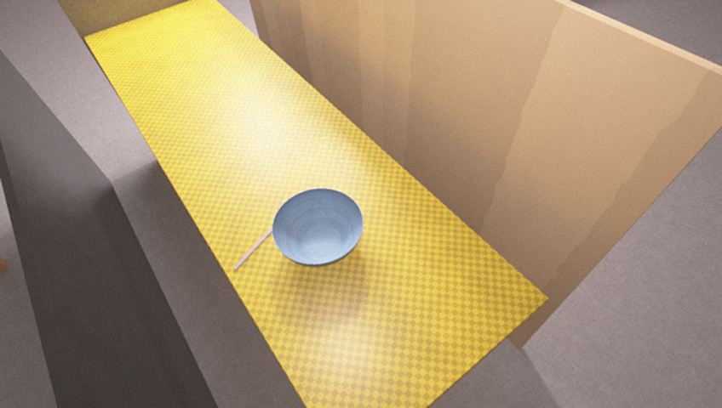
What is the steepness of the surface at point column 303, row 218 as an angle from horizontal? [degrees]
42
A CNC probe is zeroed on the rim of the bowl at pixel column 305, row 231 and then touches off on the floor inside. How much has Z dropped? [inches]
3
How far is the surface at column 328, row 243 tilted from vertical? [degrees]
90
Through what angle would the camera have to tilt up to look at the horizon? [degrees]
53
